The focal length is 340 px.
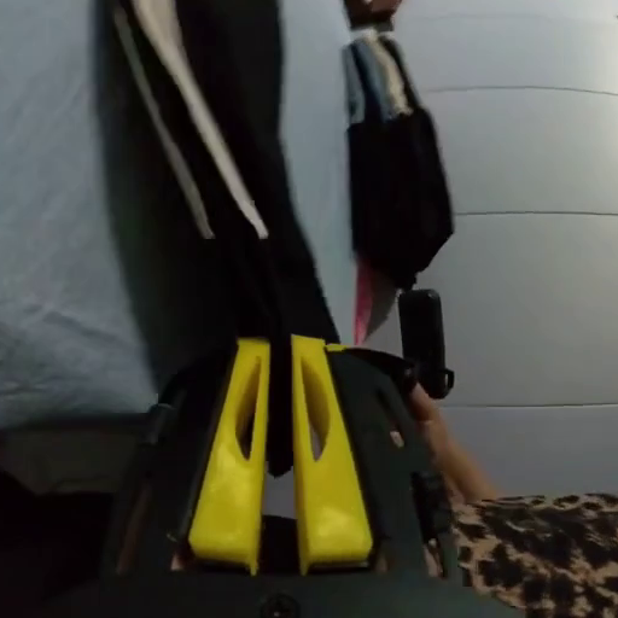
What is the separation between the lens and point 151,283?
0.174 metres

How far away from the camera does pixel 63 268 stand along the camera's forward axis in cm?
12.2

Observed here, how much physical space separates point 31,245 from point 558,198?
4.080ft

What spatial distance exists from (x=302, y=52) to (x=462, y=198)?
2.438 ft

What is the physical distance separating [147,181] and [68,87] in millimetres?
68

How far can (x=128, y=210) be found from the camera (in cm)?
15.8

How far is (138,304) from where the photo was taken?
0.165 m

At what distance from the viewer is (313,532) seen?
0.060 m

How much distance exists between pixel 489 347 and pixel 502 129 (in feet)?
2.476

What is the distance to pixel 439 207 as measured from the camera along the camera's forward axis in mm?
668

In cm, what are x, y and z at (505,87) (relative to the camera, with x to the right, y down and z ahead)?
(74.0, -84.2, 102.7)

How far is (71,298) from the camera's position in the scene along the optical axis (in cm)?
12.7

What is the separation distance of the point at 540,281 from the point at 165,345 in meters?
1.034

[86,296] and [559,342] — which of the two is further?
[559,342]

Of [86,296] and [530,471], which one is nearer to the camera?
[86,296]

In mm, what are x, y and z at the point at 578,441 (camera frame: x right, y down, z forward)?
(762, 337, 735)

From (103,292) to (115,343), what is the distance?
0.026 meters

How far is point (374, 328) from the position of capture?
3.245ft

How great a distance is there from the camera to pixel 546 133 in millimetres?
947

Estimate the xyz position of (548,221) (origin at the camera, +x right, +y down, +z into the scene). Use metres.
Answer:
(0.738, -0.285, 0.901)

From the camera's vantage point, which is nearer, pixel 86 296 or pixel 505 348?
pixel 86 296

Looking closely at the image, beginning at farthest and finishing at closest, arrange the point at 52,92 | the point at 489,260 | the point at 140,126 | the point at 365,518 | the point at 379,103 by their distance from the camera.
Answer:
1. the point at 489,260
2. the point at 379,103
3. the point at 140,126
4. the point at 52,92
5. the point at 365,518

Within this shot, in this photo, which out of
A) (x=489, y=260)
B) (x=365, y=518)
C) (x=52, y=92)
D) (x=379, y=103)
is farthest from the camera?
(x=489, y=260)
